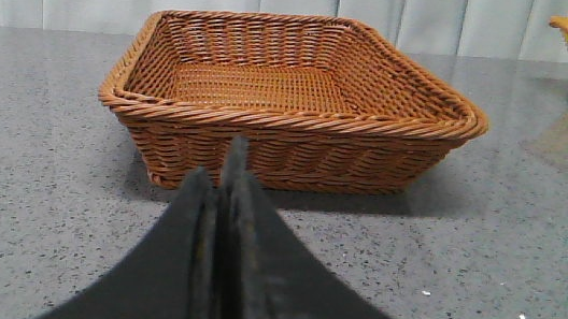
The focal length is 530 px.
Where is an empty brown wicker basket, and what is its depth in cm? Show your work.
Pixel: (299, 135)
Edge pixels: (99, 97), (478, 108)
Size in the image = √((478 - 99)² + (108 - 97)²) = 379 px
Actual size ≈ 23.9 cm
Distance from the camera = focal length × actual size / size in the image = 530 × 23.9 / 379 = 33.4 cm
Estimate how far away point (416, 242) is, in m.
0.307
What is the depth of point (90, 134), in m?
0.424
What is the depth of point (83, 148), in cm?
39.7
